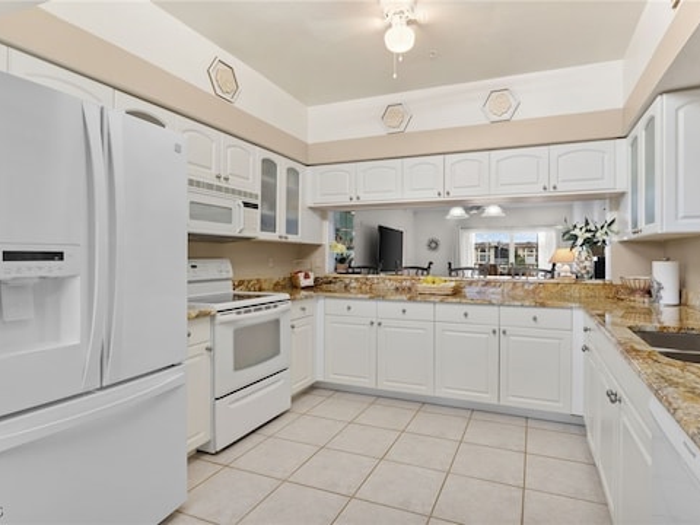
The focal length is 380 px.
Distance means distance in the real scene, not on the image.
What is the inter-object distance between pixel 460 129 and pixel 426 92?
1.53 ft

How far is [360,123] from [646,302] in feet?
8.79

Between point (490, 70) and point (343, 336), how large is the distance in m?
2.44

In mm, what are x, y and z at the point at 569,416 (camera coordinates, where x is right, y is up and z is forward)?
(1558, -1088, 2585)

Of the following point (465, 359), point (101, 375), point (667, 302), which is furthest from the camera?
point (465, 359)

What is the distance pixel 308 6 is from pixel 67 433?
2358mm

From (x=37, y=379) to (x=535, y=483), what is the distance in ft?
7.13

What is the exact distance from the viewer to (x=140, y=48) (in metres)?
2.29

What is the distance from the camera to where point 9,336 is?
48.3 inches

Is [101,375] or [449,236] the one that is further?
[449,236]

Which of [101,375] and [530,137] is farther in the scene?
[530,137]

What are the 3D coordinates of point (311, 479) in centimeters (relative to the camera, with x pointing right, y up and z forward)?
(-19, -115, 206)

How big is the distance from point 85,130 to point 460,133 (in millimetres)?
2590

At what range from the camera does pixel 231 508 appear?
1851 millimetres

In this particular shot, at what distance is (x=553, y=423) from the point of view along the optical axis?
2.61 m

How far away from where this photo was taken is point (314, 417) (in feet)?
9.30

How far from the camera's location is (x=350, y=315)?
10.7 ft

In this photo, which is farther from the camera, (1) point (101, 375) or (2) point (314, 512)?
(2) point (314, 512)

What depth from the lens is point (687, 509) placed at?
0.73m

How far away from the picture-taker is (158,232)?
165 centimetres

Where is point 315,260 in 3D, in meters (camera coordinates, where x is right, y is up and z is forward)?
(-0.33, 0.02, 3.98)

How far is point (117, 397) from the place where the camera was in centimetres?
148

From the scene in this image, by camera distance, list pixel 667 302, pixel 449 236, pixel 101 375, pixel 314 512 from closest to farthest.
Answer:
pixel 101 375 → pixel 314 512 → pixel 667 302 → pixel 449 236
